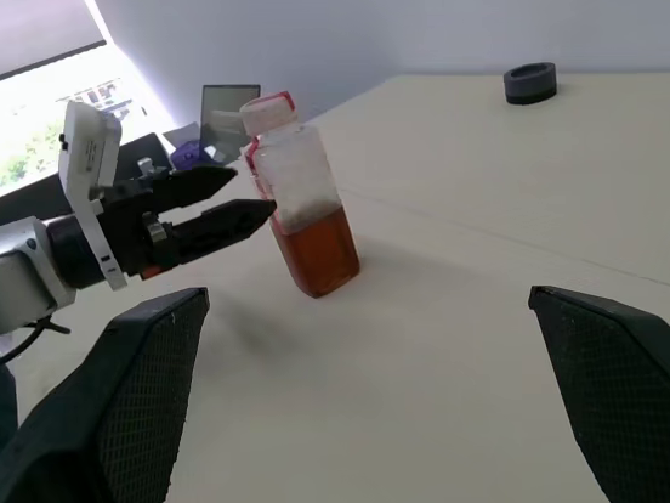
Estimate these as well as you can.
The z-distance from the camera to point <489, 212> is 44.8 cm.
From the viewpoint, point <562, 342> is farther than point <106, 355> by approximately 2.5 cm.
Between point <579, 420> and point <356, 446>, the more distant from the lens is point <356, 446>.
